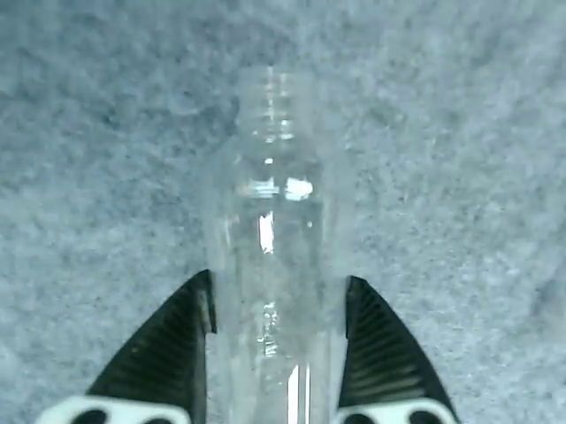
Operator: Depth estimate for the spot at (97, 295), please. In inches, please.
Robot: 5.8 inches
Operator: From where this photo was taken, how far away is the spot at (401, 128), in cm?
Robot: 11.8 centimeters
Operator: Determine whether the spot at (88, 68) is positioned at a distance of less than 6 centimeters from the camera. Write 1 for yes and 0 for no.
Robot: 0
